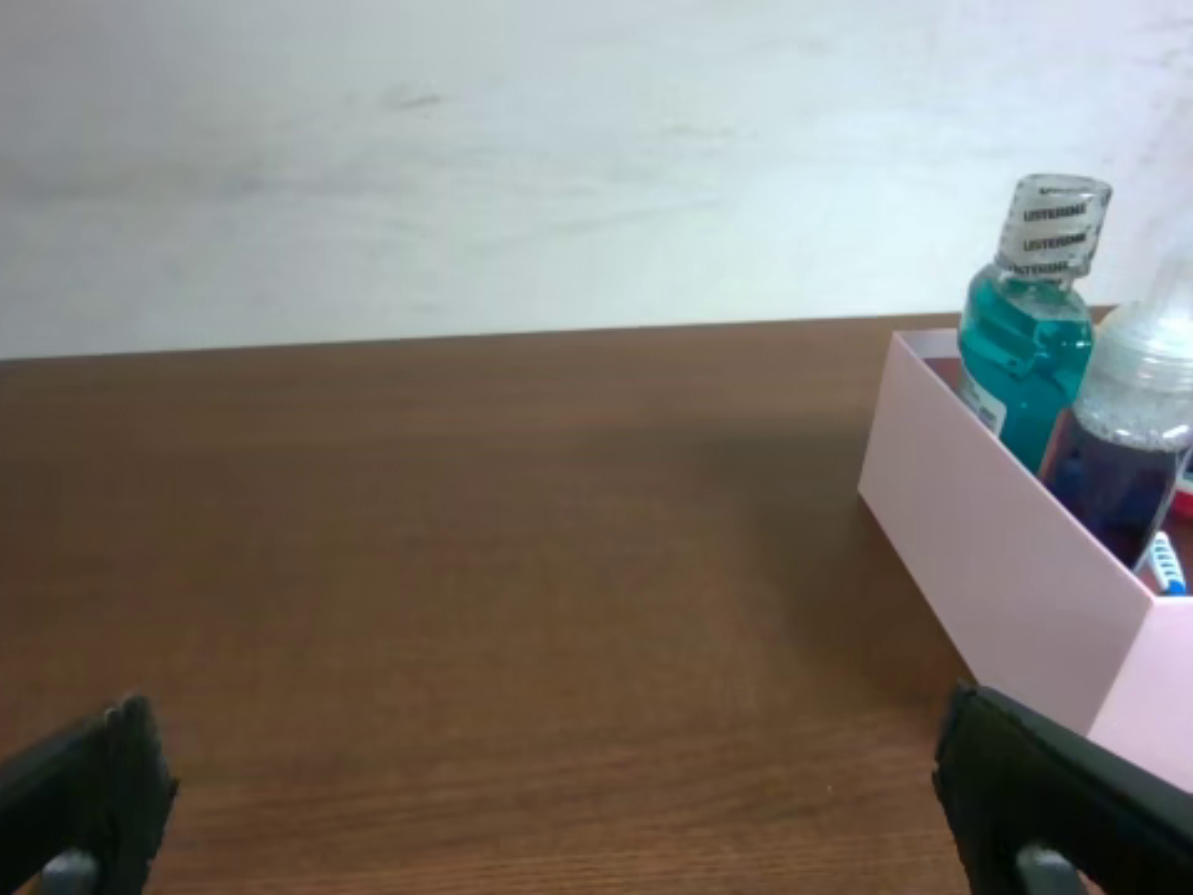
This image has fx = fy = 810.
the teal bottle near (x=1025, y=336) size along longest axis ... 9.9 centimetres
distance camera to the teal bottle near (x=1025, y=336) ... 30.1 centimetres
